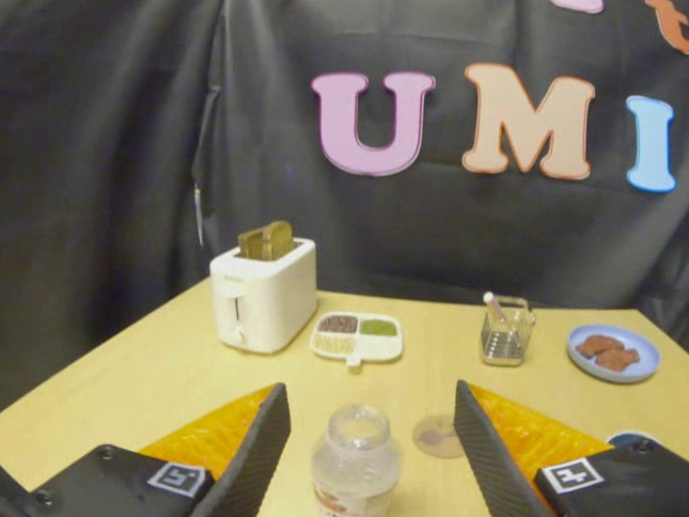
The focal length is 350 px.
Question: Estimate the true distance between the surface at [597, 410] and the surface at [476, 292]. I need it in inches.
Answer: 21.6 inches

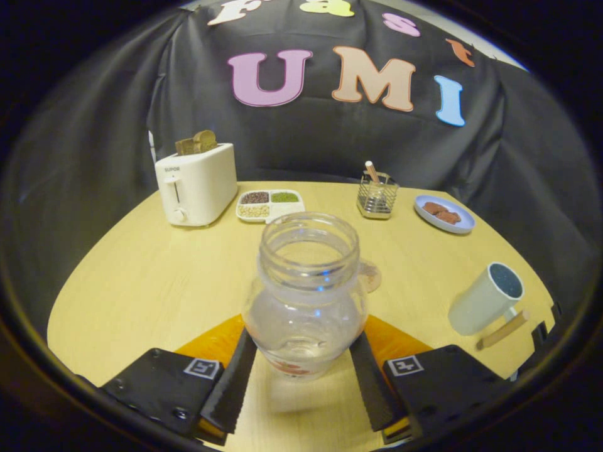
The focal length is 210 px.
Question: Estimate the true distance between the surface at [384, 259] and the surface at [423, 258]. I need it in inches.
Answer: 3.4 inches

